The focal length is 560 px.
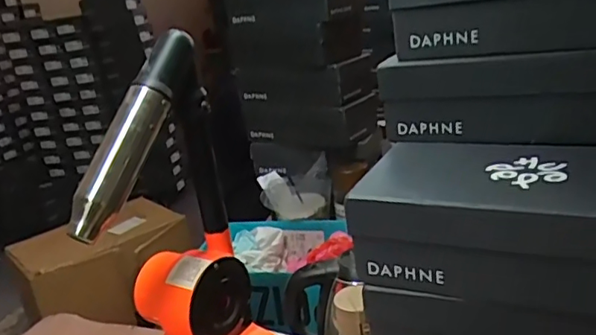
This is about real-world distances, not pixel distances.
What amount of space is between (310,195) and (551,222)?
2.827ft

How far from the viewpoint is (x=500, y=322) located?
49.4cm

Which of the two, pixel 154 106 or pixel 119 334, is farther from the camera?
pixel 119 334

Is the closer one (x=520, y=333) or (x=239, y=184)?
(x=520, y=333)

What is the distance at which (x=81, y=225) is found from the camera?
2.012 ft

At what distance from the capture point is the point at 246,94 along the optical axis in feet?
4.42

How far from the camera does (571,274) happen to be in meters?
0.45

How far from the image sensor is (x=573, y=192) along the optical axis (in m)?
0.47

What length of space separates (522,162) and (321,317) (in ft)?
1.69

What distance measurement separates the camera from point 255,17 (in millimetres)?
1243

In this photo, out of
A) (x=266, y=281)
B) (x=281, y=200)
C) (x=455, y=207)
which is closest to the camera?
(x=455, y=207)

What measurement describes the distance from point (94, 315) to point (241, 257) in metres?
0.68

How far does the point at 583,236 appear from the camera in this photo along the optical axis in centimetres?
43.1

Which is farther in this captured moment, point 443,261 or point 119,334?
point 119,334

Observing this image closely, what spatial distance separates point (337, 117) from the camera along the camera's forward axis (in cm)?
123.4

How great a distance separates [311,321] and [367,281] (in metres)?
0.53

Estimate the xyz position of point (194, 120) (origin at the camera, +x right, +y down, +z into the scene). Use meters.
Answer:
(-0.135, -0.062, 0.734)

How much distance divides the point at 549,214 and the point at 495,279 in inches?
2.99

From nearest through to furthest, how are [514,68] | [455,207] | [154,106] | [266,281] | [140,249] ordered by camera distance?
[455,207] < [514,68] < [154,106] < [266,281] < [140,249]

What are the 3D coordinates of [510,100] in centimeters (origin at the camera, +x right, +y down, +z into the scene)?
(22.3, -7.1, 58.9)

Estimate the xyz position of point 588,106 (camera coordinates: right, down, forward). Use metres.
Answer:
(0.275, -0.058, 0.534)

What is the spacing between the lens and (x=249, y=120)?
135.5 cm

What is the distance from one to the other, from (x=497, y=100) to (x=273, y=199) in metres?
0.76
